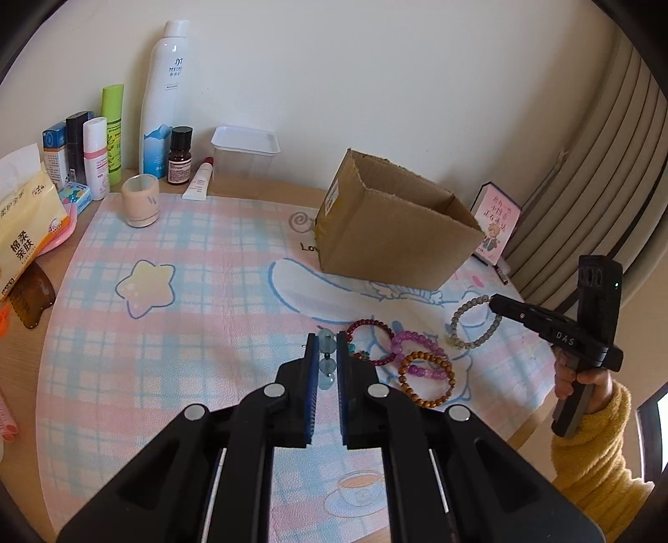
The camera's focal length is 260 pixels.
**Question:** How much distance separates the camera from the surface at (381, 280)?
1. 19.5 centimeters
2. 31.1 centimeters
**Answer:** 2.

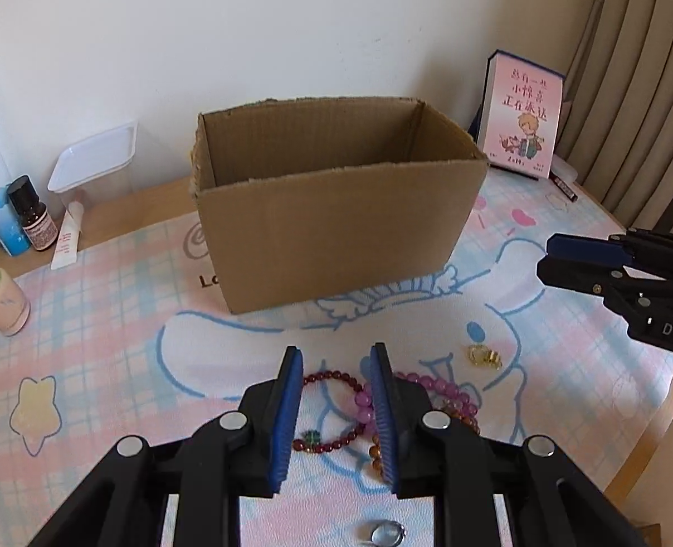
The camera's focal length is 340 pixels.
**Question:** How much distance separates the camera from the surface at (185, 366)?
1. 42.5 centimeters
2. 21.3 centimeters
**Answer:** 2.

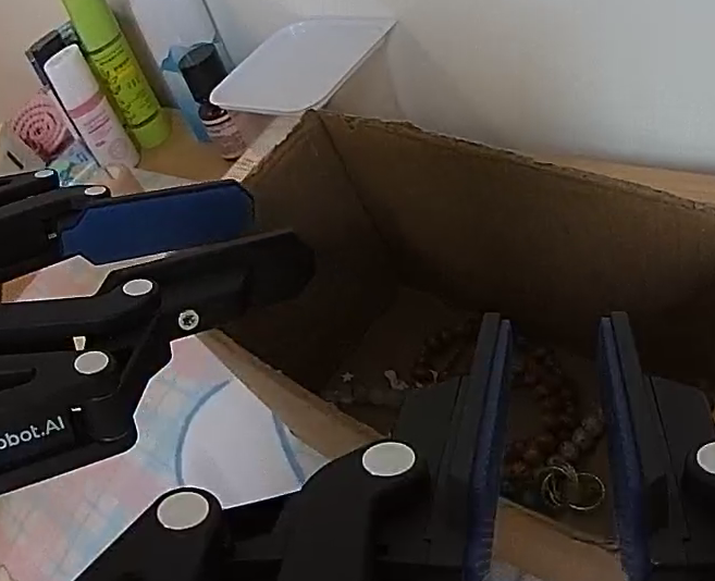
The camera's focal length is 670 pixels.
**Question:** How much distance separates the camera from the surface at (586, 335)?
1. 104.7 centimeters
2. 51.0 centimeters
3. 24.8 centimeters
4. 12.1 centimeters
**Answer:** 3.

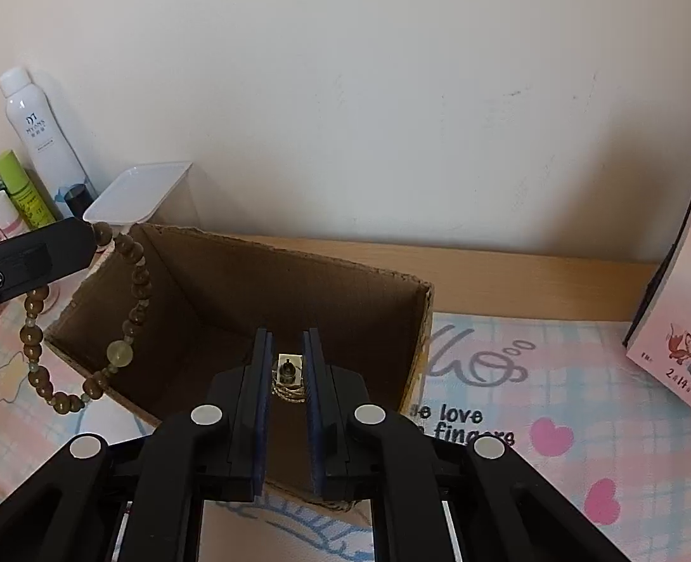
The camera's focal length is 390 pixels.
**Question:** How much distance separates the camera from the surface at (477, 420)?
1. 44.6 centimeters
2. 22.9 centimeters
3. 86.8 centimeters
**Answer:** 2.

